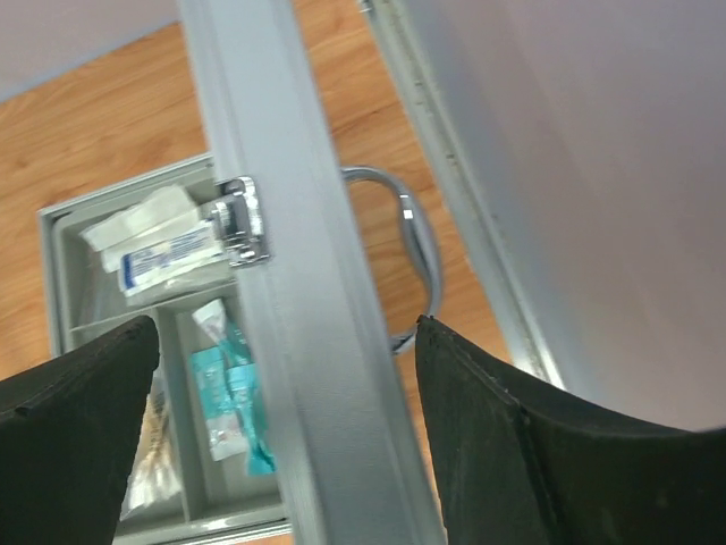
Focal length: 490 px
Query: The chrome latch at (236, 212) is to the right of the end effector, true? Answer yes or no.
Result: No.
Query: Measured only along the gripper's pointing direction, how far away from the fingertips is the chrome latch at (236, 212)? Use a full sentence.
Result: The gripper's remaining advance to be level with the chrome latch at (236, 212) is 2.8 centimeters.
